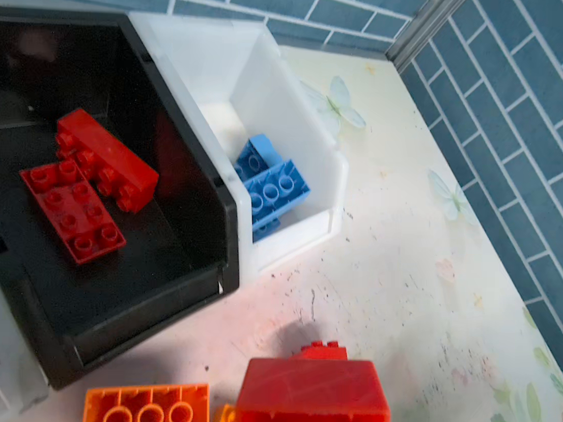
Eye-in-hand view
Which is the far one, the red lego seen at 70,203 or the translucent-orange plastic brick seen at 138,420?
the red lego
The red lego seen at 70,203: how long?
approx. 6.5 cm
